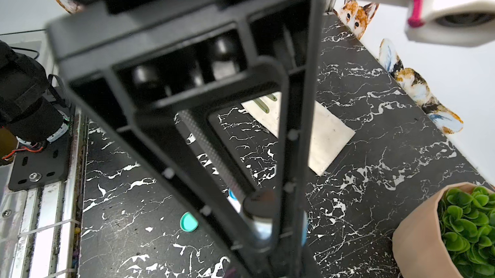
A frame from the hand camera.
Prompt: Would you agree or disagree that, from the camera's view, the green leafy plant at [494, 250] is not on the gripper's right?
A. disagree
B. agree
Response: A

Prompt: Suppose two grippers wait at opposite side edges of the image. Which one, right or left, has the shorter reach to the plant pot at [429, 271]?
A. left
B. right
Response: B

